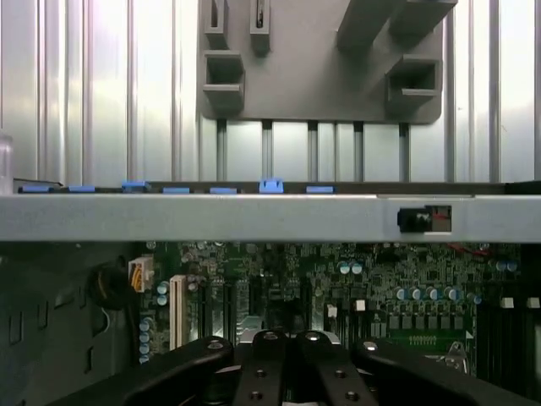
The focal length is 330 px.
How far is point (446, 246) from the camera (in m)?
0.269
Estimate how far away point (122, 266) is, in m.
0.257
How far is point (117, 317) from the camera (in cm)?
25.1
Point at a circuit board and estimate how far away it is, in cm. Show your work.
Pixel: (414, 295)
Edge pixels: (141, 304), (475, 308)
Span in pixels = sqrt((475 - 141)^2 + (308 - 304)^2) = 334 px
Actual span ≈ 27.3 cm
Depth = focal length * actual span / span in pixels = 330 * 27.3 / 334 = 27.0 cm
